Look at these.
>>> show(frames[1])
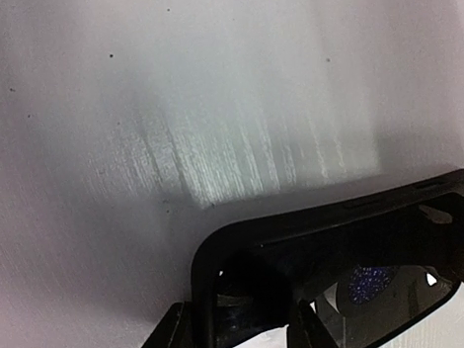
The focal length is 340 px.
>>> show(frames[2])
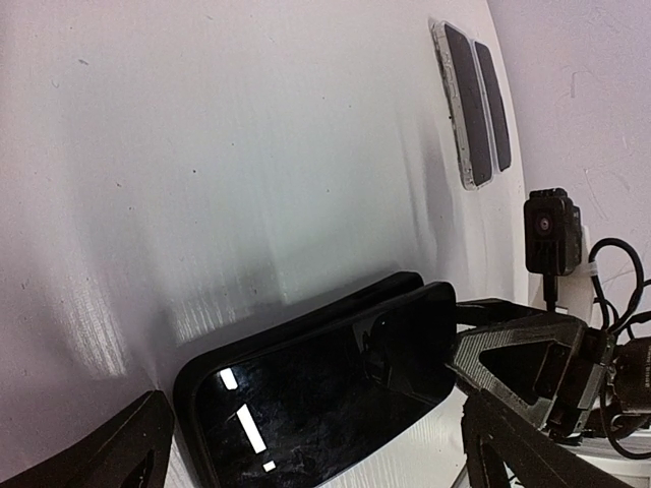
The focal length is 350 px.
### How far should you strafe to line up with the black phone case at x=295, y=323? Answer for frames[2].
Maybe 0.8 cm left.

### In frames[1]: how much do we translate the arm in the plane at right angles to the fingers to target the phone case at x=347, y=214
3.5 cm right and 2.2 cm up to line up with the phone case at x=347, y=214.

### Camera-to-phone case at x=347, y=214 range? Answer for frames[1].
Close to 10.5 cm.

